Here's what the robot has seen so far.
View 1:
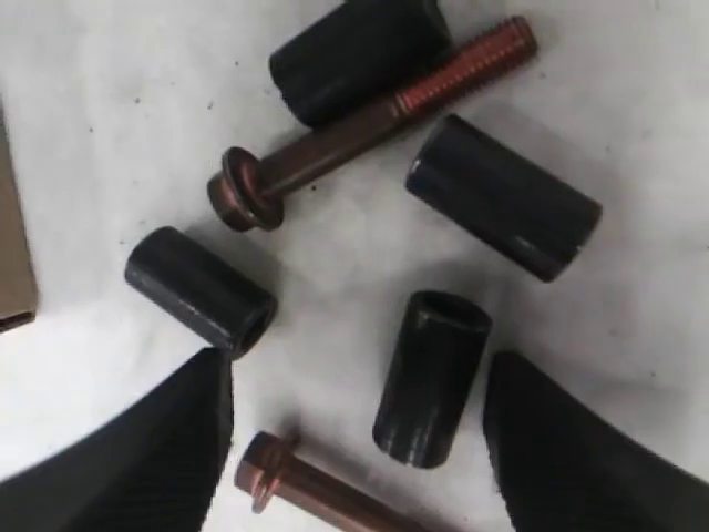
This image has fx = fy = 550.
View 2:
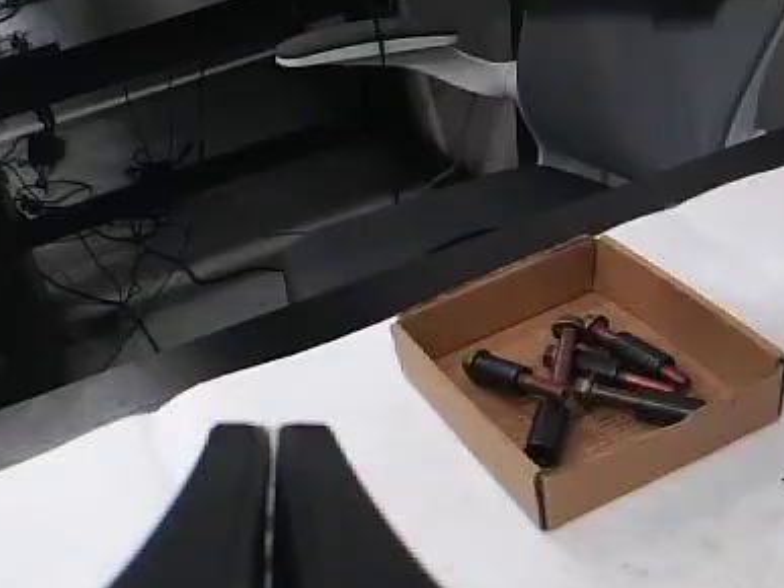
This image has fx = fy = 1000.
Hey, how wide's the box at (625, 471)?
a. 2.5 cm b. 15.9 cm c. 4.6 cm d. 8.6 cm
b.
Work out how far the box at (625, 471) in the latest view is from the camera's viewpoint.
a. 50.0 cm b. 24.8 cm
a.
